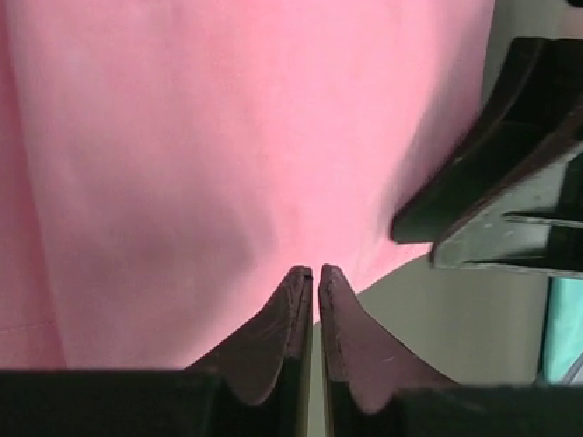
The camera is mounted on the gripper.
Query: How much distance separates the camera from the surface at (110, 72)? Tell me briefly.
Result: 12 cm from the camera.
Query: How far is the surface at (461, 195) from where the picture was taken? Tell me briefly.
Result: About 26 cm from the camera.
Query: Tell me the distance from the viewpoint to the surface at (411, 172). Tell me briefly.
Result: That's 25 cm.
